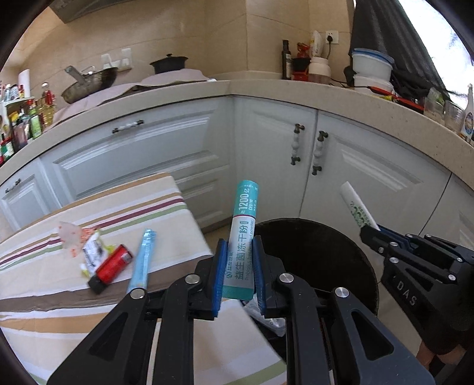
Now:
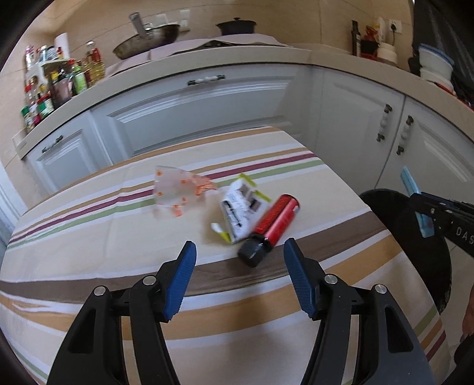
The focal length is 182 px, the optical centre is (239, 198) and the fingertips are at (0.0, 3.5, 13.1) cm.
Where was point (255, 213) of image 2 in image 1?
[101, 258]
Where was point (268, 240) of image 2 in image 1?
[100, 278]
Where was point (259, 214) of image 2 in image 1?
[103, 258]
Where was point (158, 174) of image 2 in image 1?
[60, 228]
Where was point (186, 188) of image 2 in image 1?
[75, 237]
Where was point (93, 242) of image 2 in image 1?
[33, 273]
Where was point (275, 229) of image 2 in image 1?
[106, 270]
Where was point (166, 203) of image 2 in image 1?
[68, 247]
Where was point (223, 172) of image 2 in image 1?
[106, 222]
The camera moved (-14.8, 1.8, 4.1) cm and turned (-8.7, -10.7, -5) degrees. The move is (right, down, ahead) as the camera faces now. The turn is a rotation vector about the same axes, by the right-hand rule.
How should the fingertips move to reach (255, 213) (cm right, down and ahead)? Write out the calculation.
In image 1: (101, 258)
Lens distortion: too large to triangulate
Depth ≈ 15.5 cm
Right of the camera = (x − centre x) × depth / focal length = (255 − 239) × 15.5 / 182 = 1.4 cm
Down from the camera = (y − centre y) × depth / focal length = (213 − 198) × 15.5 / 182 = 1.3 cm
From the fingertips = (right, down, depth) − fingertips = (1.4, 1.3, 15.5) − (0.0, 3.5, 13.1) = (1.4, -2.2, 2.4) cm
Is that point where the fingertips would close? no
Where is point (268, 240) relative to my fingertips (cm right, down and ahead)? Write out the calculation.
In image 1: (100, 278)
Lens distortion: too large to triangulate
Depth ≈ 13.5 cm
Right of the camera ≈ 2.3 cm
Down from the camera ≈ 3.2 cm
From the fingertips = (right, down, depth) − fingertips = (2.3, 3.2, 13.5) − (0.0, 3.5, 13.1) = (2.3, -0.3, 0.4) cm
Is that point where the fingertips would close? maybe
